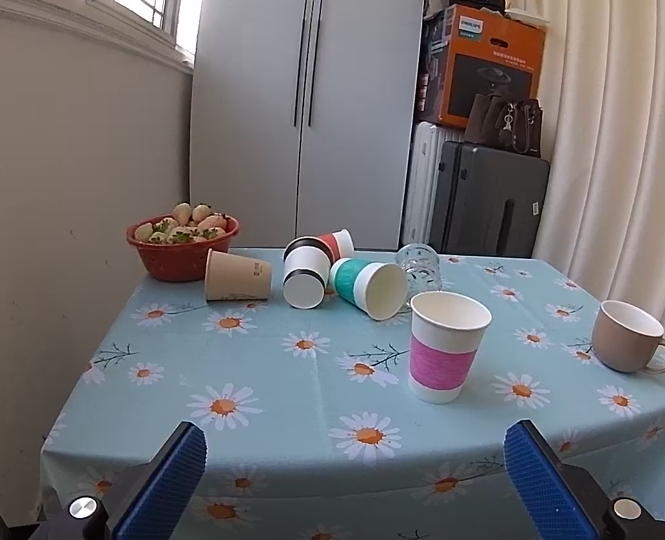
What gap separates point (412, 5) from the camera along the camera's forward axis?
151.6 cm

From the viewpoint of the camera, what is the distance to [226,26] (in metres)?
1.478

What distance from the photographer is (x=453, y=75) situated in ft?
4.622

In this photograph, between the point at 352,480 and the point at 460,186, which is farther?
the point at 460,186

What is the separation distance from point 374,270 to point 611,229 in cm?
106.4

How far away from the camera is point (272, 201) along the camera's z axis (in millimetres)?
1808

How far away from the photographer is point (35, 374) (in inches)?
23.20

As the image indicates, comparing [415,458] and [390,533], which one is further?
[390,533]

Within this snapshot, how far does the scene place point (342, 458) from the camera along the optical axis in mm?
288

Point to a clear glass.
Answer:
(421,268)

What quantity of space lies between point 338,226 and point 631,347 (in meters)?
1.569

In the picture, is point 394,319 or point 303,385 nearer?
point 303,385

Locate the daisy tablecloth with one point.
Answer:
(292,403)

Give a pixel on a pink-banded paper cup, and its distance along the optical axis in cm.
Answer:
(446, 348), 32.7 cm

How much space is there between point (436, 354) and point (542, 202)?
4.357 feet

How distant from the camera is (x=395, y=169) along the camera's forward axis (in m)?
1.812

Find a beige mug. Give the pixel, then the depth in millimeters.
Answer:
(628, 337), 382 millimeters

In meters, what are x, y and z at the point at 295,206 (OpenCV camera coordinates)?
(-0.172, -0.295, 1.829)

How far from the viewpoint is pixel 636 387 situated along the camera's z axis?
0.376 metres

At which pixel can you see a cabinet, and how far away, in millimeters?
(318,68), 1603 millimeters

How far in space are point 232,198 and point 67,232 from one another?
1071mm

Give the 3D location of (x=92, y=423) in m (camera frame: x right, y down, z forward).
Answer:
(-0.218, 0.129, 0.291)
